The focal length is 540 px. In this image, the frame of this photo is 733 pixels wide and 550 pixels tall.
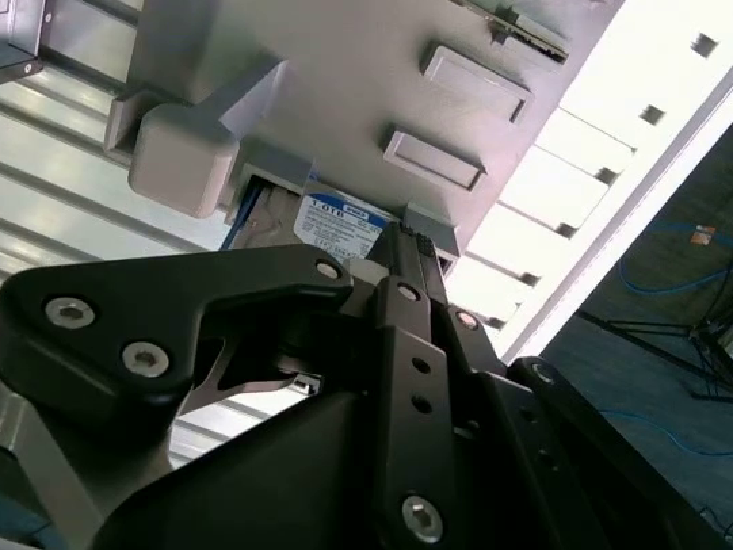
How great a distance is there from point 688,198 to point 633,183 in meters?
1.019

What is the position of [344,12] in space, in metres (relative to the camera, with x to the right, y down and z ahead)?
(-0.011, -0.132, 0.272)

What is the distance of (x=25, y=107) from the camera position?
0.307 meters

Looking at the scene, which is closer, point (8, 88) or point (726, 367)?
point (8, 88)

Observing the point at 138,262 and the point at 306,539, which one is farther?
the point at 138,262

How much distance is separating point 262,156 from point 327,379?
0.207m

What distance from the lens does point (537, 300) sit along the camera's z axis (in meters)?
0.361

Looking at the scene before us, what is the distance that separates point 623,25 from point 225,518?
12.02 inches

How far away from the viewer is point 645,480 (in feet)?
0.311

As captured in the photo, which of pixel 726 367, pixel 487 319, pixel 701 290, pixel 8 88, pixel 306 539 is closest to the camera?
pixel 306 539

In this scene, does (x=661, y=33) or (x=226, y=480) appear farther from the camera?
(x=661, y=33)

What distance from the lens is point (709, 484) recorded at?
1.586m

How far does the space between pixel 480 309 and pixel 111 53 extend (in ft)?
0.887

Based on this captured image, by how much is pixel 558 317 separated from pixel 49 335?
34.5 cm

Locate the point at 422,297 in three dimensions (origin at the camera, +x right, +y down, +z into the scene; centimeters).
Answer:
(1.3, 0.5, 12.4)

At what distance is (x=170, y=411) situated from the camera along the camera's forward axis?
72 mm

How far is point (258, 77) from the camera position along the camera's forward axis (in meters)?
0.247

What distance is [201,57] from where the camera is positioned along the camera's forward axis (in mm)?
286

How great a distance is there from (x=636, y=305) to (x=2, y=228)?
1.324 meters

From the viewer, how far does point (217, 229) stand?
0.341 metres

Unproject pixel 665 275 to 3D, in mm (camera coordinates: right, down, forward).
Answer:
(710, 2, 1266)

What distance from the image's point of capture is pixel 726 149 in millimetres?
1115

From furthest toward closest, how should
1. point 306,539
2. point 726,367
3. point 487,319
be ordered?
point 726,367
point 487,319
point 306,539
